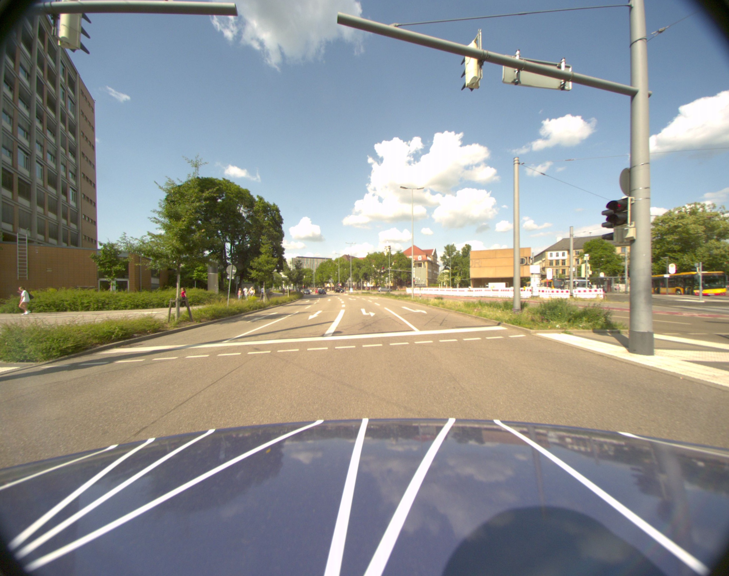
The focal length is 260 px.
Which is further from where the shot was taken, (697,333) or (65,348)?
(697,333)

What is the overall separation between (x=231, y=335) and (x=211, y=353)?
2.79m

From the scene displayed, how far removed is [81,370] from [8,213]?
39.9m

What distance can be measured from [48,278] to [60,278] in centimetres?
64

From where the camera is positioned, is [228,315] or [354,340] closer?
[354,340]

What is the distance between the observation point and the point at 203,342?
27.7 ft

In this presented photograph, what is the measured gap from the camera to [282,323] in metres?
12.7

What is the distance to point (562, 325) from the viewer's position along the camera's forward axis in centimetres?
853

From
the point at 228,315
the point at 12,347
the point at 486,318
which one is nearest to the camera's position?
the point at 12,347

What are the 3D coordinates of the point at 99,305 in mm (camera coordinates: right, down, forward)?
(-18512, 972, 17771)

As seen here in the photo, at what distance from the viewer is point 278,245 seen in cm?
4103

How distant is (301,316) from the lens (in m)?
15.6

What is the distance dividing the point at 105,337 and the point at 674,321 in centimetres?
2106

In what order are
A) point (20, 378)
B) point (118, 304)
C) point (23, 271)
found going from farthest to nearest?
point (23, 271) > point (118, 304) > point (20, 378)

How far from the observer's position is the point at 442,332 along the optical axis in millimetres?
8973

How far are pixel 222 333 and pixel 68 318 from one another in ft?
39.4

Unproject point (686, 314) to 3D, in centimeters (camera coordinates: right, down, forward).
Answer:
(1671, 120, 1335)

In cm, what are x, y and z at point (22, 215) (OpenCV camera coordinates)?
(-3969, -869, 2959)

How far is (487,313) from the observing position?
11971 mm

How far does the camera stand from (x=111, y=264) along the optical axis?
19576mm

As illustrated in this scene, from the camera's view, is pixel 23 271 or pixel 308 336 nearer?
pixel 308 336

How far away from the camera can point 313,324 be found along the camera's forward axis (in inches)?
470

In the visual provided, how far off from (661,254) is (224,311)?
334ft
